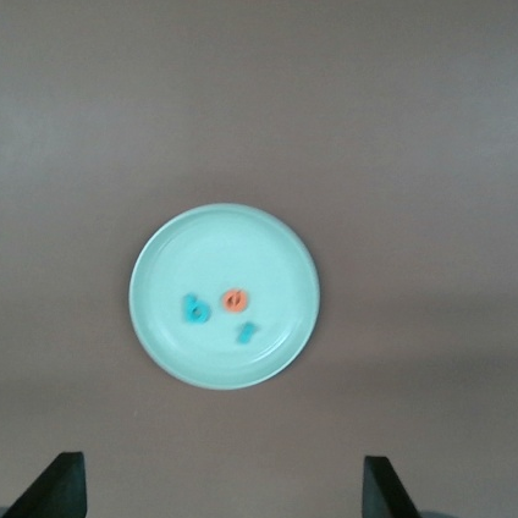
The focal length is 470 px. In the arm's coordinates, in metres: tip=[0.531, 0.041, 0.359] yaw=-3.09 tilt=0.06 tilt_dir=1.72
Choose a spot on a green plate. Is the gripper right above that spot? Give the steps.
Green plate: at (159, 262)
Going straight down, the gripper lands at: (244, 291)
Error right in the picture ≈ -0.089 m
Error up in the picture ≈ 0.034 m
Picture right, in the arm's axes = (cos(yaw), sin(yaw)) = (cos(-3.09), sin(-3.09)) = (-0.999, -0.052)
Picture up, in the arm's axes = (-sin(yaw), cos(yaw)) = (0.052, -0.999)
Move = error right × picture right + error up × picture up = -0.089 × (-0.999, -0.052) + 0.034 × (0.052, -0.999) = (0.091, -0.029) m
Target = tip + move = (0.531, 0.041) + (0.091, -0.029) = (0.622, 0.012) m
Length of the move = √(0.091² + (-0.029)²) = 0.096 m
Lined up (within 0.02 m)? 0.096 ≥ 0.02, so no
